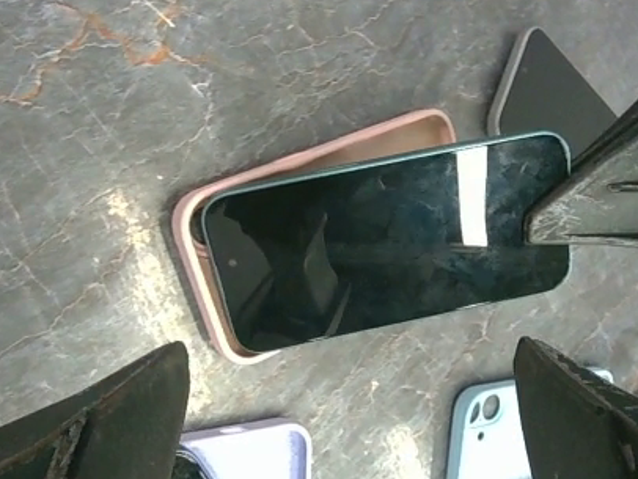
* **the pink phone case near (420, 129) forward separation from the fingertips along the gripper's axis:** 17.5 cm.
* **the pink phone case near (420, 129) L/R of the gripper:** Right.
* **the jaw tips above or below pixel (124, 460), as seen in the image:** Above.
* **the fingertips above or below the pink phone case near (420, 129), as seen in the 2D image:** Below.
